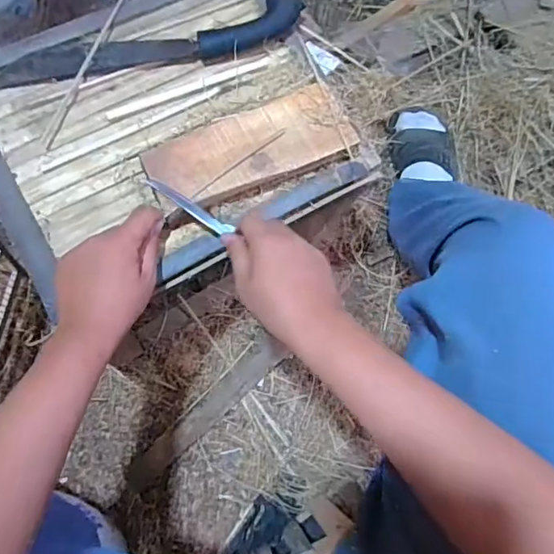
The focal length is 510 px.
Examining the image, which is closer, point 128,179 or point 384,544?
point 384,544

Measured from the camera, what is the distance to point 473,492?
34.8 centimetres

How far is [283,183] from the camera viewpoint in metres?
0.56

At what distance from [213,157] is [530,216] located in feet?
1.01

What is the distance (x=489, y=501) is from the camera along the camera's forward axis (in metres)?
0.34

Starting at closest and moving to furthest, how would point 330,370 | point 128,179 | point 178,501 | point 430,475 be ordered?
point 430,475 < point 330,370 < point 128,179 < point 178,501

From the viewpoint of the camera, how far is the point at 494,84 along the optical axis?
93.6 cm

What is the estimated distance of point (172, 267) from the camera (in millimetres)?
528

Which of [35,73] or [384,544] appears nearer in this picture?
[384,544]

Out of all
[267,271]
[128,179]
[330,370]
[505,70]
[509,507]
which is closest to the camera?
[509,507]

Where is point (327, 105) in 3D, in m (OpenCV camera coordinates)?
(0.056, -0.197, 0.558)

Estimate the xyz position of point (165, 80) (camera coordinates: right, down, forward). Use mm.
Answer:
(-134, -237, 579)

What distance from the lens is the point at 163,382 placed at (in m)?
0.81

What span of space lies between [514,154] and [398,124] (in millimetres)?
209

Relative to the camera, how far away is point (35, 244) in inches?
19.80

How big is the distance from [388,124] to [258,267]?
607 mm

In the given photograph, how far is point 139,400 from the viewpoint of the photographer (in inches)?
32.02

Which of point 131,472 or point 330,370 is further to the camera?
point 131,472

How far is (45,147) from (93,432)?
46.3 centimetres

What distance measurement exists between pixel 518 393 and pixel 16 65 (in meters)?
0.60

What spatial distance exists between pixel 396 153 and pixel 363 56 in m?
0.22

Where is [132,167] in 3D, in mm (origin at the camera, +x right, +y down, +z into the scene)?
(-162, -124, 548)

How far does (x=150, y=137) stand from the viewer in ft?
1.82
